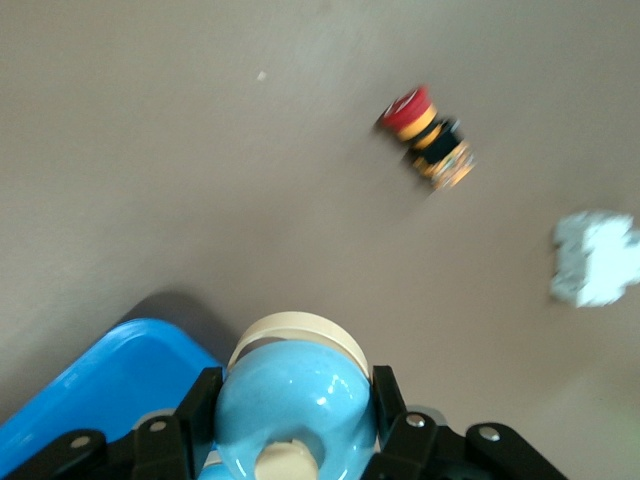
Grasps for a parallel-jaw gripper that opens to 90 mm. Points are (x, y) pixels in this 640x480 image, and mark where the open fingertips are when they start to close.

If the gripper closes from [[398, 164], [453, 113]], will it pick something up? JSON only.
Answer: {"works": true}

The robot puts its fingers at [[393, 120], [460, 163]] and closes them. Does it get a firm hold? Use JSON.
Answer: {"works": false, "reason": "too_narrow"}

